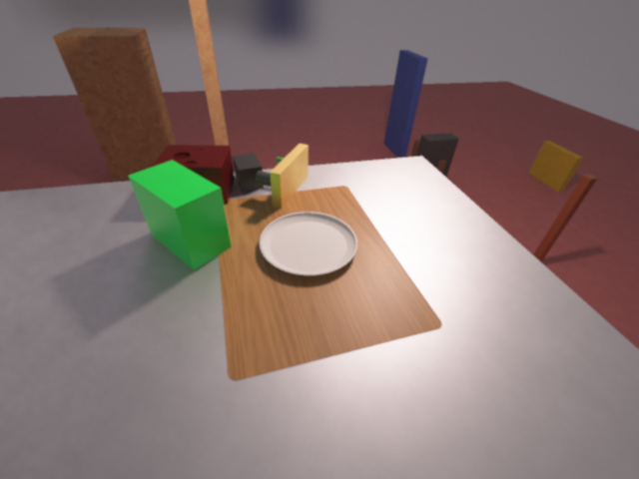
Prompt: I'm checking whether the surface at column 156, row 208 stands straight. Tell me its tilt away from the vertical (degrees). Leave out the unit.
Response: 0

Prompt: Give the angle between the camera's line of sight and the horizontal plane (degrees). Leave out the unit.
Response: 40

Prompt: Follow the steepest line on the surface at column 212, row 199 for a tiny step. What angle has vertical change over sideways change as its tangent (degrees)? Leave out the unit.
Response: 90

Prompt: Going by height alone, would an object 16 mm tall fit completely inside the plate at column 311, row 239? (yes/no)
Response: No

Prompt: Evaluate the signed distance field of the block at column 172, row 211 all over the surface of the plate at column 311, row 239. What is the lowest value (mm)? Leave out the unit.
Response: 48

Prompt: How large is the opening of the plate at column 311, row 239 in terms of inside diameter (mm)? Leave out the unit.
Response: 158

